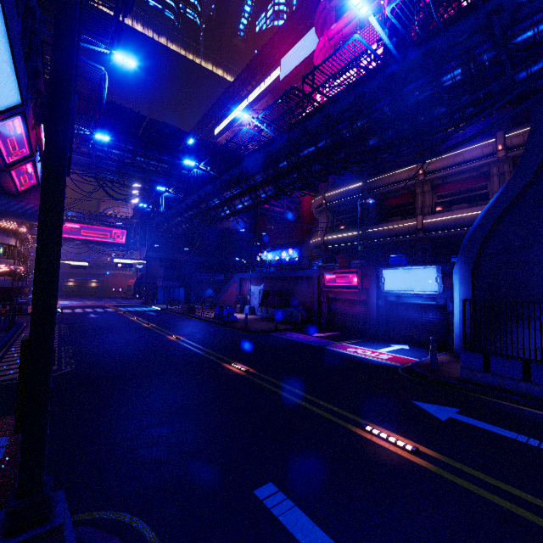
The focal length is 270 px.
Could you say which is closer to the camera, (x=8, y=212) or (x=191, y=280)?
(x=8, y=212)

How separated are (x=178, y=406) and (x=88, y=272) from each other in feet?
246

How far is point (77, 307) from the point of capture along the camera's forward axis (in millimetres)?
35312

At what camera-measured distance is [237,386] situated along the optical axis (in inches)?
346

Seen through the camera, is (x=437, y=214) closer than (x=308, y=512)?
No

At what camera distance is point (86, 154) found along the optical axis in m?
27.5

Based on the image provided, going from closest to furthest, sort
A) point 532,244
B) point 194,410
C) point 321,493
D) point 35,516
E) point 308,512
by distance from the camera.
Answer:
point 35,516 < point 308,512 < point 321,493 < point 194,410 < point 532,244

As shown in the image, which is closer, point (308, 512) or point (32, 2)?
point (308, 512)

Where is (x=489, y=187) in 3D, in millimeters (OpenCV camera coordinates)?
(15289, -5908, 19000)

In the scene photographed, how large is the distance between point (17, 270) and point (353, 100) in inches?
1457

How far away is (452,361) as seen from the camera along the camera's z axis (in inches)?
468

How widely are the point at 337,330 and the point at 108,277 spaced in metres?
72.9

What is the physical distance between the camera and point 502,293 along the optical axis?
11938mm

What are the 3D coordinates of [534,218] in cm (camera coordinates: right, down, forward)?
(1092, -220, 1126)

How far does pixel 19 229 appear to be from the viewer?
3023 cm

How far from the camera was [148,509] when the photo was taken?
153 inches

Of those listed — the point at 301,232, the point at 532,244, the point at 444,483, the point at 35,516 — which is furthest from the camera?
the point at 301,232

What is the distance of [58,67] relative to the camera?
2.70 metres

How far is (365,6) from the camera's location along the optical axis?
9.18m

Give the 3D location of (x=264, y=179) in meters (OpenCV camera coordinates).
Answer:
(-0.51, -6.46, 19.06)

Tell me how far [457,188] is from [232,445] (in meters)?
23.5

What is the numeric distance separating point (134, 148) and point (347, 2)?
28627mm

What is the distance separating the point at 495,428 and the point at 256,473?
5.87m
